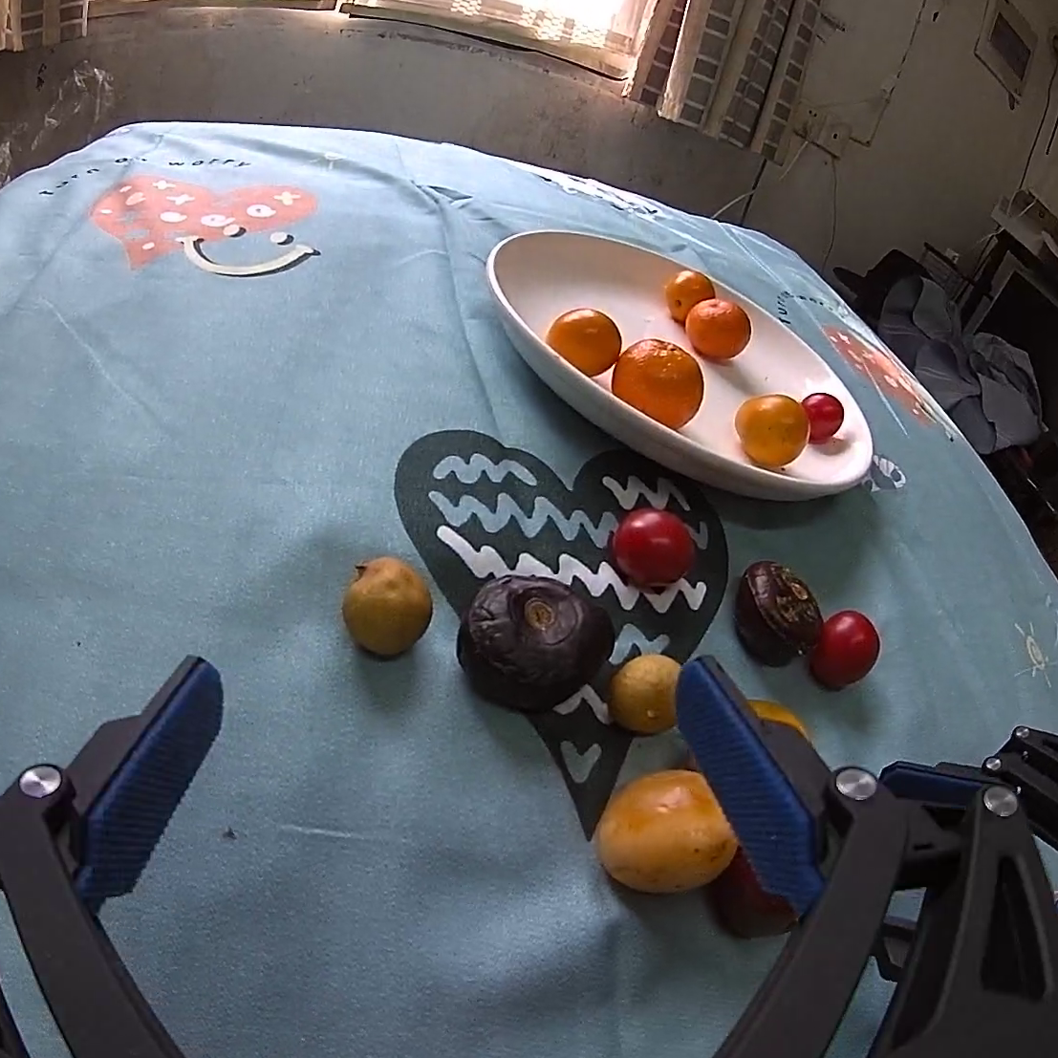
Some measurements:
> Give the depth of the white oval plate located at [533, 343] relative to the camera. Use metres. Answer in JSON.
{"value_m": 0.254}
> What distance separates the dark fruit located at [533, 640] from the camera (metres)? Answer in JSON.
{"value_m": 0.165}
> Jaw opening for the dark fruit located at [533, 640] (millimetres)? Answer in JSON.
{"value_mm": 42}
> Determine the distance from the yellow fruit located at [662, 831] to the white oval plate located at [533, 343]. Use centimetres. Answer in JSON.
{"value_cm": 20.2}
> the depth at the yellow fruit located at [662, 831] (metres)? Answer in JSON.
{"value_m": 0.123}
